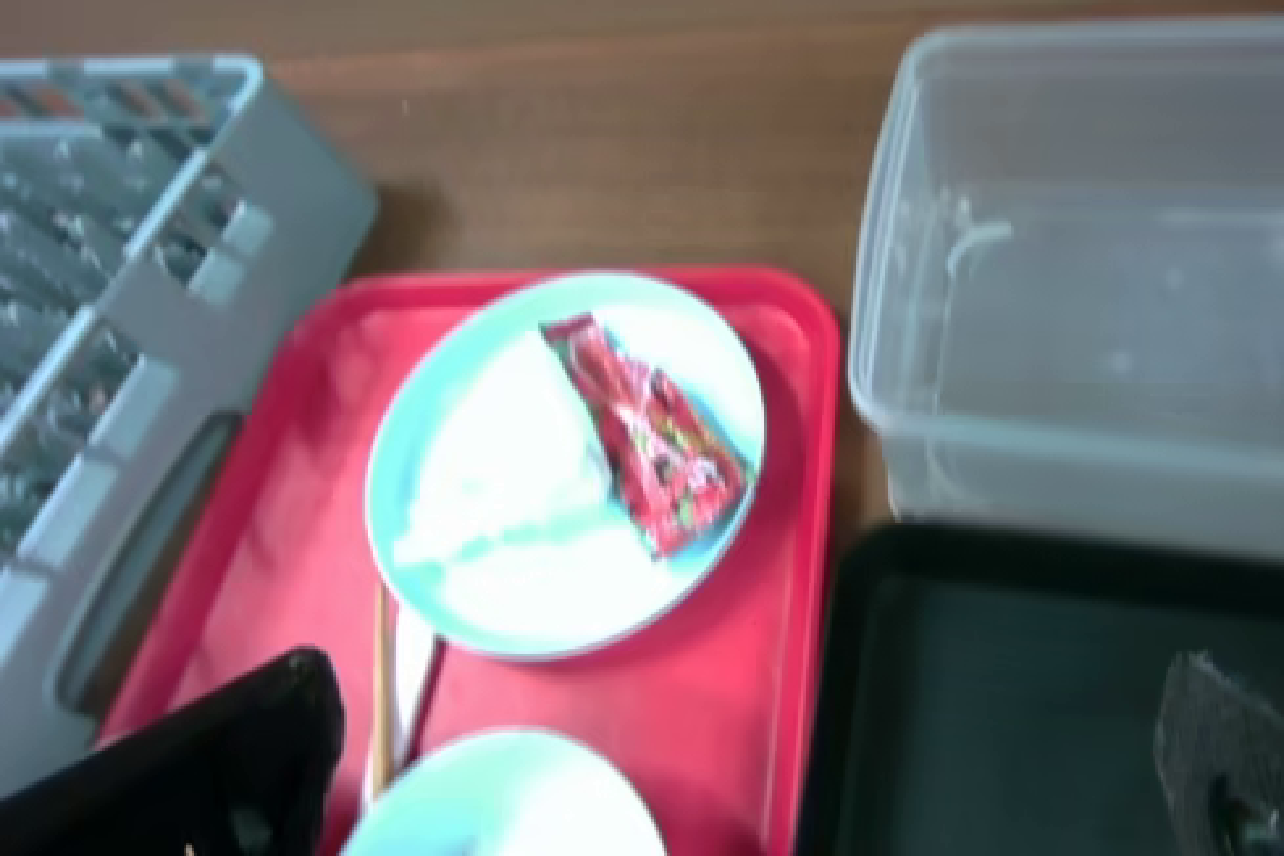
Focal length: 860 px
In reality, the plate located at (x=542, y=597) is 0.18 m wide.
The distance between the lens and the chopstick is 0.36 m.
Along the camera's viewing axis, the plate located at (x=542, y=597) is 0.36 m out.
